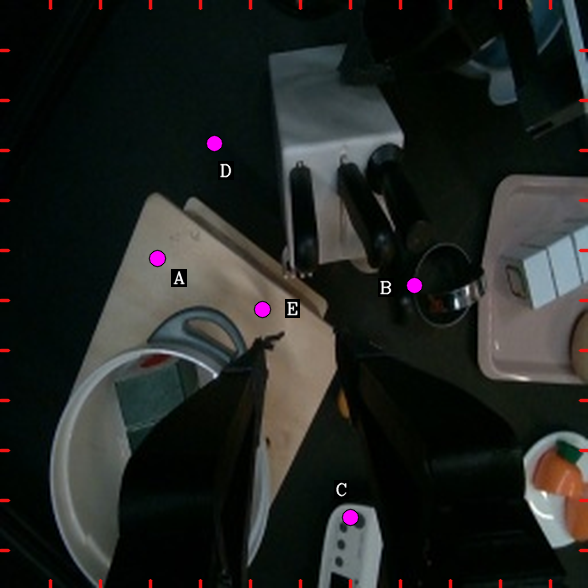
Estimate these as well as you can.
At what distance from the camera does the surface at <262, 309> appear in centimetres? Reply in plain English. The photo places the surface at <262, 309> at a depth of 23.3 cm.
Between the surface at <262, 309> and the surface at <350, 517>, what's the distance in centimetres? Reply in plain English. The vector from the surface at <262, 309> to the surface at <350, 517> has a length of 20.2 cm.
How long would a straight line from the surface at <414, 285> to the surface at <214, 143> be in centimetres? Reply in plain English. The surface at <414, 285> and the surface at <214, 143> are 20.5 cm apart.
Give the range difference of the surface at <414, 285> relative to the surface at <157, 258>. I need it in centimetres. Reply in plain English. Relative to the surface at <157, 258>, the surface at <414, 285> is further back by 10.4 cm.
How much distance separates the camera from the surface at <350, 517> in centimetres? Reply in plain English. The z-distance from the camera to the surface at <350, 517> is 34.3 cm.
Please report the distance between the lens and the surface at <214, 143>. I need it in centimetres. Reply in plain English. The range from the camera to the surface at <214, 143> is 32.0 cm.
